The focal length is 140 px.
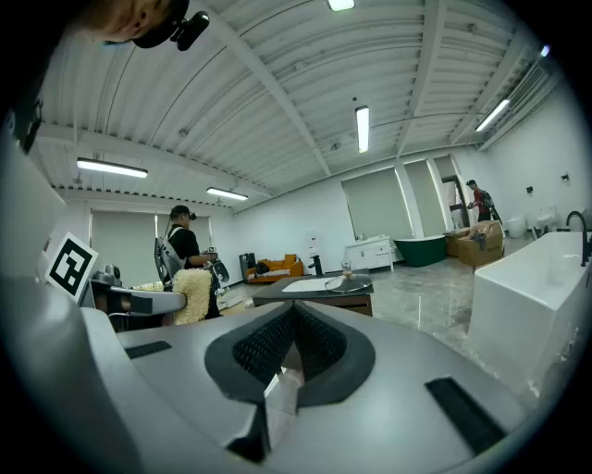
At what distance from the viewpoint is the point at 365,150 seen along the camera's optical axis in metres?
2.39

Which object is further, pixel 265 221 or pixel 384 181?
pixel 265 221

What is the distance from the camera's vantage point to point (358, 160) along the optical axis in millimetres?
3285

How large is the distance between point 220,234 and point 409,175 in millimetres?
6297

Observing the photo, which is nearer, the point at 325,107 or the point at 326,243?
the point at 325,107

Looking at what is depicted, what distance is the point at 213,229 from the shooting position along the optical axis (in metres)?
4.55

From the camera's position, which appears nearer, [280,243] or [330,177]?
[330,177]

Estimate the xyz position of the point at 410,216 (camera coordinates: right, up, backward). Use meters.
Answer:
(3.030, 0.477, -3.040)

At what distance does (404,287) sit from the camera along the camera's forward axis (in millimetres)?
1886

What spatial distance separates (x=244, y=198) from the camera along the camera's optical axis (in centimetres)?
366.0

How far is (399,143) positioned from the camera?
2517 millimetres

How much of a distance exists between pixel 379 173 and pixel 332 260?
280.4cm

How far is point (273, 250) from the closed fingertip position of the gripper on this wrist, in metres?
4.68

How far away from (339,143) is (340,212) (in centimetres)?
202.1

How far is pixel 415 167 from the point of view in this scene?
2901 mm

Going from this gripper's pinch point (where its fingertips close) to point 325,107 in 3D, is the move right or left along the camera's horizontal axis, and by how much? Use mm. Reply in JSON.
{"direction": "right", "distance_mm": 467}

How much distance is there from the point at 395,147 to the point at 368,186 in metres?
1.28

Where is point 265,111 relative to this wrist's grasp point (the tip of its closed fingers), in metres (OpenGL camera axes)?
(-0.409, 1.776, -1.459)

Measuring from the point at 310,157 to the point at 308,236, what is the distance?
2.19m

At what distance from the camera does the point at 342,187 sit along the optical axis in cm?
377.6

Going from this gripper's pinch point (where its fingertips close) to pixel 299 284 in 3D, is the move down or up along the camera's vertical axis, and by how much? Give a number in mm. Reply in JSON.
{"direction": "down", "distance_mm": 360}

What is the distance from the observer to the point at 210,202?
433.9 centimetres

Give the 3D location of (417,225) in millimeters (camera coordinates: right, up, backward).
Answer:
(3181, 231, -2927)

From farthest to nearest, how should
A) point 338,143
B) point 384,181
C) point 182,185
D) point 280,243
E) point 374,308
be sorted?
point 280,243
point 384,181
point 182,185
point 338,143
point 374,308

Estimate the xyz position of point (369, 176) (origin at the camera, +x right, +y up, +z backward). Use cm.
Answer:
(208.8, 162.0, -346.8)

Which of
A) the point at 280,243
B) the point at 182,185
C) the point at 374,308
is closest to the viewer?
the point at 374,308

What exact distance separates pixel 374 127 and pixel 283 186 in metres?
2.94
